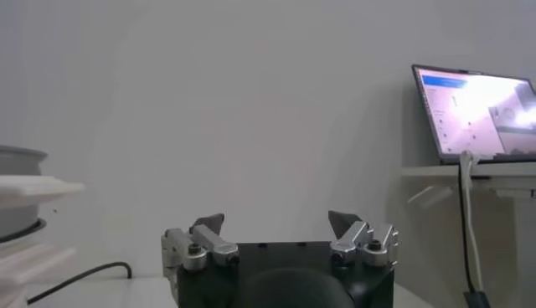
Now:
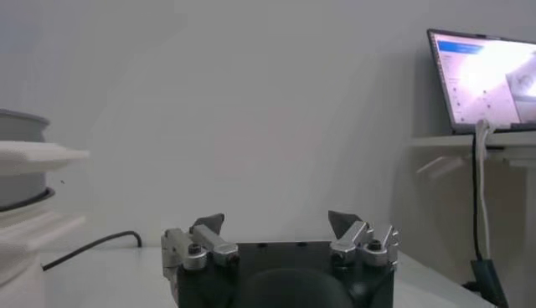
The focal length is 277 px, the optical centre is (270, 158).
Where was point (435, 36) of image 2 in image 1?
[419, 71]
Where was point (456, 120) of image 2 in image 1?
[443, 151]
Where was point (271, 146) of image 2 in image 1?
[264, 175]
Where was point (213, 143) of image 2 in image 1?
[207, 172]
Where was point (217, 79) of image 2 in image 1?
[212, 111]
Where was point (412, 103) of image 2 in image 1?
[401, 133]
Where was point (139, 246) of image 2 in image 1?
[129, 277]
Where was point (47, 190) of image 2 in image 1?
[38, 221]
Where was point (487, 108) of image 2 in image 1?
[472, 139]
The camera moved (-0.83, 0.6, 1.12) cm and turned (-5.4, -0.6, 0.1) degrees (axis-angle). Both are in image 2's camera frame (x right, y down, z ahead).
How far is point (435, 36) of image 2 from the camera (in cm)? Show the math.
Match in image 1: (419, 71)
Lens distortion: small
With the camera's turn undone = (419, 71) rotated by (5.4, 0.6, -0.1) degrees = (428, 40)
Shift in x = 428 − 435 = -7 px, too small to triangulate
Depth by eye ≈ 61.0 cm
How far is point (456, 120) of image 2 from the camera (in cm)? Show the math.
Match in image 1: (443, 151)
Lens distortion: small
With the camera's turn undone = (443, 151) rotated by (5.4, 0.6, -0.1) degrees = (448, 124)
Shift in x = 448 − 456 = -8 px, too small to triangulate
Depth by eye ≈ 55.3 cm
